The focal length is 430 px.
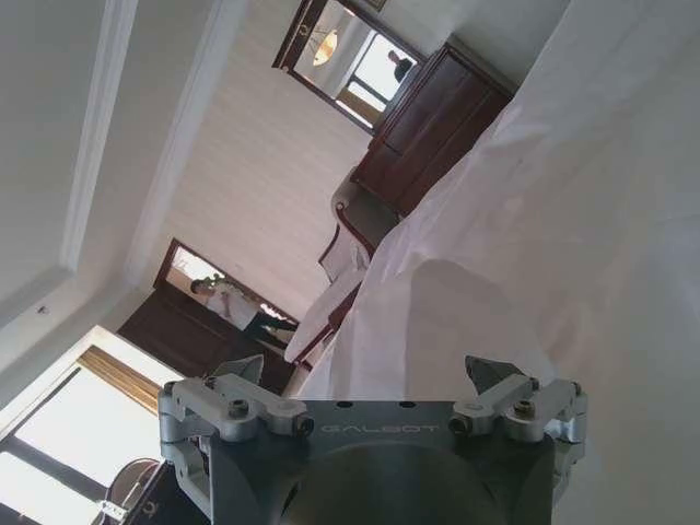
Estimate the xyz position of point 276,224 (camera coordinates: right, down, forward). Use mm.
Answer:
(-684, -401, 4203)

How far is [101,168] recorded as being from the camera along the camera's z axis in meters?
3.199

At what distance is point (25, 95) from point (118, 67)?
581 mm

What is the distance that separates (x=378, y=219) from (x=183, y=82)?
6.495 feet

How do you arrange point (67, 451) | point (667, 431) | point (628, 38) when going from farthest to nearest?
point (67, 451) → point (628, 38) → point (667, 431)

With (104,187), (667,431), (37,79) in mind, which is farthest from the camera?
(104,187)

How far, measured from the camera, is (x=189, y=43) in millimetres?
3233

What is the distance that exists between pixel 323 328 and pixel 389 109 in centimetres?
187.6

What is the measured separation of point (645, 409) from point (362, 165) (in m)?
3.034

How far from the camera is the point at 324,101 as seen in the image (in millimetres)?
3407

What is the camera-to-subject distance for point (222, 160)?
155.88 inches

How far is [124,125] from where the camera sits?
311.9cm

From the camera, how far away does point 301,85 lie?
3399 millimetres

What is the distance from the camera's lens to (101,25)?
2458mm

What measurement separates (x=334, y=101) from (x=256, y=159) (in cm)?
93.8

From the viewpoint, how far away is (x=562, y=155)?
414 mm

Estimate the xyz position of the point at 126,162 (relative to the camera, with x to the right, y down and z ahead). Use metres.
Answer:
(-1.803, -0.848, 3.494)

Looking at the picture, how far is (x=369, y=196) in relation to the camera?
3424 millimetres

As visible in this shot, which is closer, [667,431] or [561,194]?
[667,431]

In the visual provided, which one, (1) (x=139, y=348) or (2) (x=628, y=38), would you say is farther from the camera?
(1) (x=139, y=348)

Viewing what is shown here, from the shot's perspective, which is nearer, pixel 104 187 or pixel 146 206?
pixel 104 187

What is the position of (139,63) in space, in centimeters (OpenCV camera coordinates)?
(-137.6, -134.5, 282.9)

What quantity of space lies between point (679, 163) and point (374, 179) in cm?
293.5
